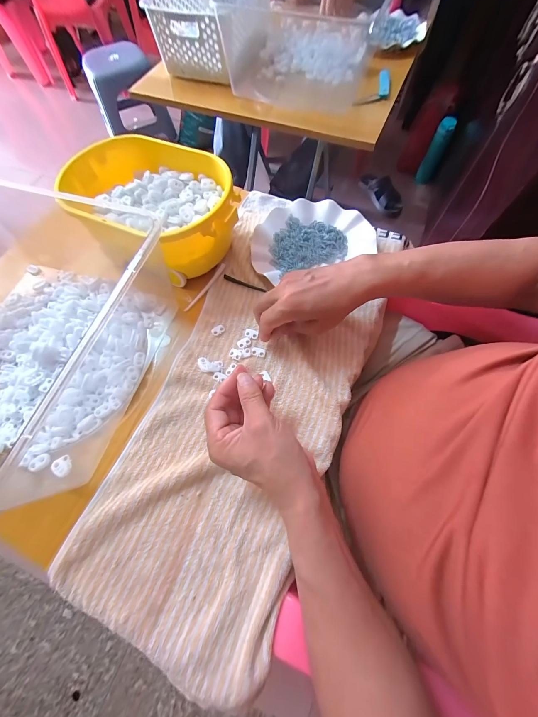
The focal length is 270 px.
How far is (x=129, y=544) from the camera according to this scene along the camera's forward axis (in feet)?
0.934

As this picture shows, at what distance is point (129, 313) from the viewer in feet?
1.231

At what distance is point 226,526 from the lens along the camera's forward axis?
289 millimetres

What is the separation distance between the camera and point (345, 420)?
37.4 centimetres

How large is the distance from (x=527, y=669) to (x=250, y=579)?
209mm

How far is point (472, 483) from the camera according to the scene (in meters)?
0.204

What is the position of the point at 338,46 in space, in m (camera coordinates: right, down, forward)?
(0.163, -0.730, 0.640)

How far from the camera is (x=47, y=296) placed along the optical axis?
1.299ft

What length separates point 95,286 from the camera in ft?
1.281

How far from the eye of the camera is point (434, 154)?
44.42 inches

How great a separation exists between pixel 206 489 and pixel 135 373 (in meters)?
0.170

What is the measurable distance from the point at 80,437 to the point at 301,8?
4.457 feet

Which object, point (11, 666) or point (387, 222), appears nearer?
point (11, 666)

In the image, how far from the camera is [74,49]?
152.8cm

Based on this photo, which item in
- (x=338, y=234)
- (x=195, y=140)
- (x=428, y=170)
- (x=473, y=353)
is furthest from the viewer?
(x=195, y=140)

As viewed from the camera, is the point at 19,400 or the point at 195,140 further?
the point at 195,140

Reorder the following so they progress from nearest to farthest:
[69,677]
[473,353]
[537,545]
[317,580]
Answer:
1. [537,545]
2. [317,580]
3. [473,353]
4. [69,677]

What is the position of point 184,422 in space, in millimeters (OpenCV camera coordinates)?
(-103, 79, 332)

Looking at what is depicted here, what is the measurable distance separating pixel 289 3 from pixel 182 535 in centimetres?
140.8

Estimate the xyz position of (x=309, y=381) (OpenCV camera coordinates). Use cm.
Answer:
(5.1, 2.8, 34.1)

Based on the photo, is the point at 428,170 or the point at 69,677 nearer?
the point at 69,677

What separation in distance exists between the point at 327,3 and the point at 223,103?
1.747 ft

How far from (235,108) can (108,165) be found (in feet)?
1.160
